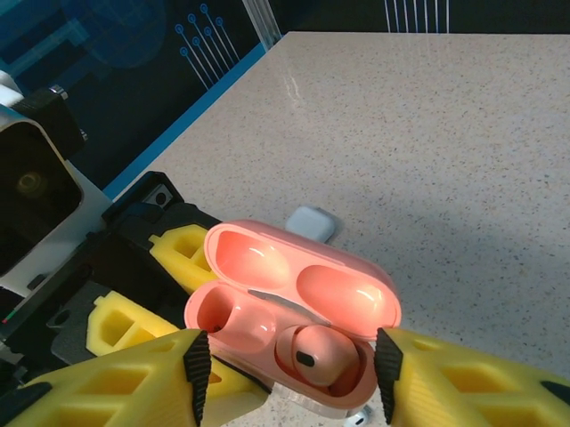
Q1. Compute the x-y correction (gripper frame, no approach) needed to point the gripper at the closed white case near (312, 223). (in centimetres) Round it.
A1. 3 cm to the right / 12 cm down

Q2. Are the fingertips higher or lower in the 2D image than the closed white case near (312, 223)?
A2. lower

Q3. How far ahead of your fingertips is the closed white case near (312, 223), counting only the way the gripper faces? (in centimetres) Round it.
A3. 30 cm

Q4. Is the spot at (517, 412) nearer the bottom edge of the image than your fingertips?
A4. yes

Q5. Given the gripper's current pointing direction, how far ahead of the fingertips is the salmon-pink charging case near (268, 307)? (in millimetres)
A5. 14 mm

